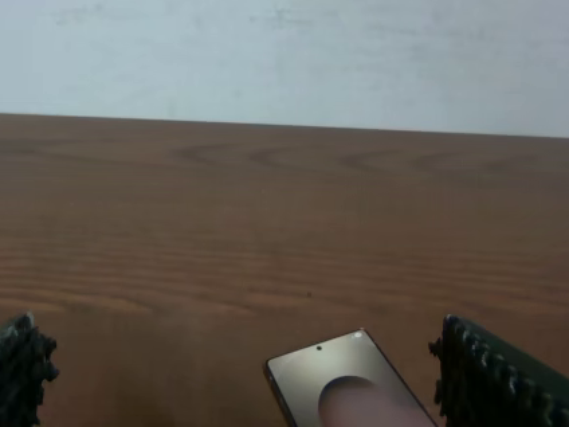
Q1. How far forward, along the gripper's axis, is the phone from the tips of the jaws? Answer in inches. Leave out the unit.
A1. 4.5

Q2. tell me up or down in the wrist image to point at the phone
A2. down

Q3. Would a move to the left bring the gripper in line with the phone?
A3. nope

